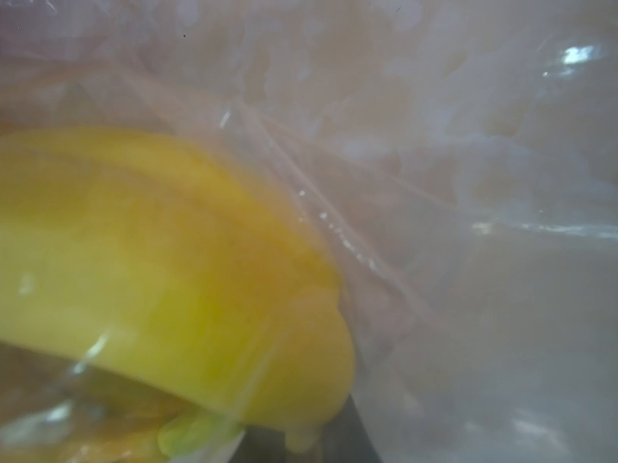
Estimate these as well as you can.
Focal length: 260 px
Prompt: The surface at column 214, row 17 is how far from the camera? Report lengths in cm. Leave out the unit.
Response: 14.5

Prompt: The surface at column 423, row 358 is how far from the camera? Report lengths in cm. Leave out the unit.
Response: 10.8

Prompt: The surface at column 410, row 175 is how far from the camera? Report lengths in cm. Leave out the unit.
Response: 10.5

